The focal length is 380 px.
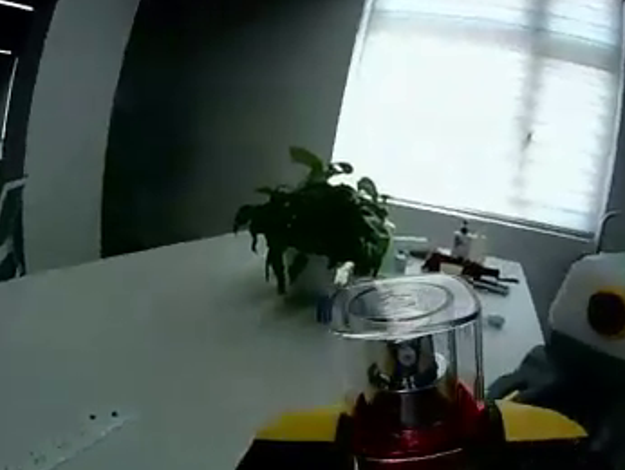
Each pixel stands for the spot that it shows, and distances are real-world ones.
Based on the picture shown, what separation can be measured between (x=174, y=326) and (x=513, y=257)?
6.614ft

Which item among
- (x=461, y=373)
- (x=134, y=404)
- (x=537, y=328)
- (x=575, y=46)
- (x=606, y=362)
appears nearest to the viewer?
(x=461, y=373)

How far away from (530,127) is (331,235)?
5.778 ft

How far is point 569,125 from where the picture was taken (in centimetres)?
185.1

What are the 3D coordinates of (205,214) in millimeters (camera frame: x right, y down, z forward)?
(-860, -157, 2952)

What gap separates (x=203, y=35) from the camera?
2.857 meters

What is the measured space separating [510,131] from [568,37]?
30.22 inches

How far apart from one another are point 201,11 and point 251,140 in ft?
4.520

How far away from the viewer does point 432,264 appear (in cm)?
134.1

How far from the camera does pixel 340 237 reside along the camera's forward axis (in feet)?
2.976

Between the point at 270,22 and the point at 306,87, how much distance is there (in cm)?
66.1

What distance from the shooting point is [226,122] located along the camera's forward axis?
9.170 ft

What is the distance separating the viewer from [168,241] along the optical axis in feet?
10.351

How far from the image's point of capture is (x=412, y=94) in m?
2.279

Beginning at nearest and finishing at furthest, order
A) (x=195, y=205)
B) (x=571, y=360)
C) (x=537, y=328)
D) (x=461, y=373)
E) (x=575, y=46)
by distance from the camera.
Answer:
(x=461, y=373)
(x=571, y=360)
(x=537, y=328)
(x=575, y=46)
(x=195, y=205)

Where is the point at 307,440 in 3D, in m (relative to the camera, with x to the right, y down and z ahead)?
(-0.004, 0.052, 0.088)

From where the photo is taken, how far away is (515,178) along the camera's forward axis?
80.91 inches

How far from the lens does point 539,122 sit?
1.940 metres

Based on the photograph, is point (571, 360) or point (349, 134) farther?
point (349, 134)

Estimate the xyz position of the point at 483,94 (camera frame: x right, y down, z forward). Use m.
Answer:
(1.011, -0.878, 2.076)

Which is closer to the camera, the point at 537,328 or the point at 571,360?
the point at 571,360

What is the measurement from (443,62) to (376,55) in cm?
46.0

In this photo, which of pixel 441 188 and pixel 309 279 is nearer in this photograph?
pixel 309 279
